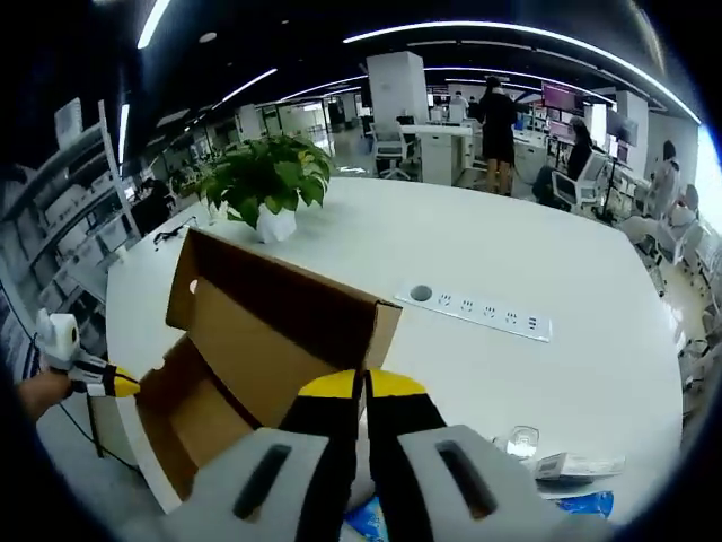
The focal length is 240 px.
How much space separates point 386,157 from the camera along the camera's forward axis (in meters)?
3.041

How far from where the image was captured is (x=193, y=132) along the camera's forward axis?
450.2 cm

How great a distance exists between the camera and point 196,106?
155.60 inches

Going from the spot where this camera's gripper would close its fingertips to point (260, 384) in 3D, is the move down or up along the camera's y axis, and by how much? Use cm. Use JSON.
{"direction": "down", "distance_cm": 5.4}

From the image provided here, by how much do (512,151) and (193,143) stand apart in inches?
280.95

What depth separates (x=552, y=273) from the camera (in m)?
0.399

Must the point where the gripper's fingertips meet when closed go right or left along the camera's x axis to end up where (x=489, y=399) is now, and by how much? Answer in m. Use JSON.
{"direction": "right", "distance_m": 0.156}

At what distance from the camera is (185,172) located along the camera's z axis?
15.645ft

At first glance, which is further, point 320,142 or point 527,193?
point 320,142

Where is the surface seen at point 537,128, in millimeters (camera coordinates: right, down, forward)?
(4187, -3312, 3764)

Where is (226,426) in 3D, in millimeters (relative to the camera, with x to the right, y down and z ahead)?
(-188, 221, 233)

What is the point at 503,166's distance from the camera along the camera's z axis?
6.719 feet

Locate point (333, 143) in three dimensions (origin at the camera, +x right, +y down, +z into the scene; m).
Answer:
(-0.728, -3.117, 5.428)

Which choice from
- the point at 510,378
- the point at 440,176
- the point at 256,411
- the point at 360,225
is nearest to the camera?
the point at 256,411

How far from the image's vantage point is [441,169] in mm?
2745

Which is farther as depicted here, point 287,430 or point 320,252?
point 320,252

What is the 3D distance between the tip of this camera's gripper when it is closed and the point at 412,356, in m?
0.218

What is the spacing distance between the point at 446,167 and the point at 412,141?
0.606 meters

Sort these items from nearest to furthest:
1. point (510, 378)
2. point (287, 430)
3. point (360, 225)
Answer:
point (287, 430), point (510, 378), point (360, 225)

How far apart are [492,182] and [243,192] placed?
2.523 m

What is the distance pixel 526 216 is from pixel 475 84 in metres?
6.487

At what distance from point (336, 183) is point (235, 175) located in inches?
23.83

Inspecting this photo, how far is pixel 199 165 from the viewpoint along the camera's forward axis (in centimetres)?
495.9

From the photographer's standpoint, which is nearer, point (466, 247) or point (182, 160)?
point (466, 247)

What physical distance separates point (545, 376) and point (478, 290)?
0.206m

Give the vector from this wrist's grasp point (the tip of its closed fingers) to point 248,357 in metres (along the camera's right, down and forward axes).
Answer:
(-0.123, 0.034, 0.076)

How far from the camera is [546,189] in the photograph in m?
1.786
